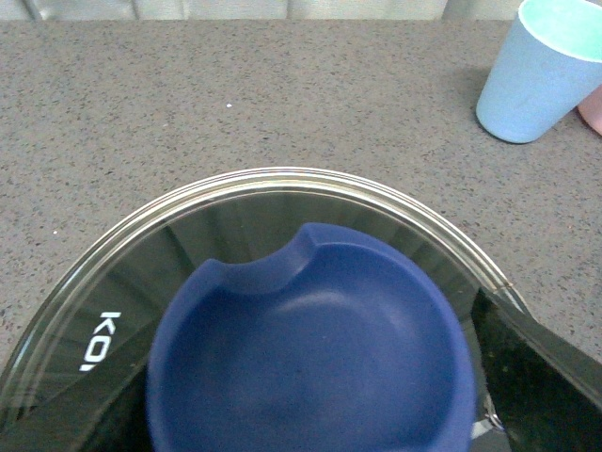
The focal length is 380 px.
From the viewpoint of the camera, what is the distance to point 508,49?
25.9 cm

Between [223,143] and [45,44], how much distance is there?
7.44 inches

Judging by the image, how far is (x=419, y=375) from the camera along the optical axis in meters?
0.073

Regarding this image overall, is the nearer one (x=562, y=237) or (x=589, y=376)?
(x=589, y=376)

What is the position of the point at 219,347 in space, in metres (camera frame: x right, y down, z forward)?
(-0.016, 0.024, 0.076)

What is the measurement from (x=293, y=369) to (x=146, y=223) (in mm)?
83

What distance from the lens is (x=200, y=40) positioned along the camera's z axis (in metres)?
0.337

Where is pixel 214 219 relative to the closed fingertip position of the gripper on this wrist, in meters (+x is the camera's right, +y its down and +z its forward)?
(-0.042, -0.023, 0.038)

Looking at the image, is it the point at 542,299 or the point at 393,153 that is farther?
the point at 393,153

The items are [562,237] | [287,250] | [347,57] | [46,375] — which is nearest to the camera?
[287,250]

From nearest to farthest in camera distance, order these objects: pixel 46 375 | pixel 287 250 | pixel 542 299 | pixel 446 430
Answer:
pixel 446 430 → pixel 287 250 → pixel 46 375 → pixel 542 299

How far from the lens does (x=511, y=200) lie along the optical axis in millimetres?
270

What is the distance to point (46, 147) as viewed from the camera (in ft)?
0.843

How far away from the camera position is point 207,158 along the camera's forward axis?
26.4 cm

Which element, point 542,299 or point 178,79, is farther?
point 178,79

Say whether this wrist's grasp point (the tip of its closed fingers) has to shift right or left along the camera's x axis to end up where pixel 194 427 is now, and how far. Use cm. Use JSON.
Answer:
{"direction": "left", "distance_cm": 2.9}

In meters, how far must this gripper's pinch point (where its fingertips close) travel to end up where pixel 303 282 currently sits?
0.022

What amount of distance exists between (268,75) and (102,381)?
0.981ft

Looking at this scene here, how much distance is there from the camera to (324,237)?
0.269ft

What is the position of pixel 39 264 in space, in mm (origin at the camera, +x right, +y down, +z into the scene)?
(-149, 18, 213)

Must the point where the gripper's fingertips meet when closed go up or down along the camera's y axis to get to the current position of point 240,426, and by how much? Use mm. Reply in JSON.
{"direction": "down", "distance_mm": 18}

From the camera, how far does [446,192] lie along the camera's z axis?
26.8 cm

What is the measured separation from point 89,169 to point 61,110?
0.215 ft

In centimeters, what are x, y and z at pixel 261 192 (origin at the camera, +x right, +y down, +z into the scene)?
(-1.5, -1.5, 14.4)

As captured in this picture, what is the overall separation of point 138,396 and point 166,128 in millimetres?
244

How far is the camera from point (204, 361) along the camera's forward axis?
74 mm
